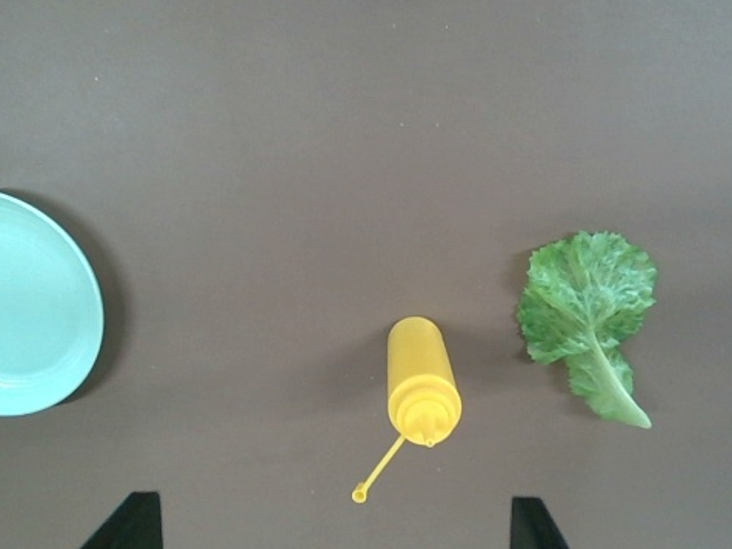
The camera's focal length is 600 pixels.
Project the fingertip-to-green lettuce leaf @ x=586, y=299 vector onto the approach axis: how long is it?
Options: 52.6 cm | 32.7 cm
32.7 cm
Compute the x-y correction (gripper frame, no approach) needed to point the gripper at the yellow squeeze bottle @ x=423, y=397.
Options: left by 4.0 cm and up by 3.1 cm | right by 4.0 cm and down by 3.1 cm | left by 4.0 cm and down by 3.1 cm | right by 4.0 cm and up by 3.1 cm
right by 4.0 cm and down by 3.1 cm
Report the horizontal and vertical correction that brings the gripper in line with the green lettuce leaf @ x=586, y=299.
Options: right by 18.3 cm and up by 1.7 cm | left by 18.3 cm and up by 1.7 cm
right by 18.3 cm and up by 1.7 cm
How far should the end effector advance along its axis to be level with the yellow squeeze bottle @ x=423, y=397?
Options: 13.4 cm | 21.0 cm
21.0 cm
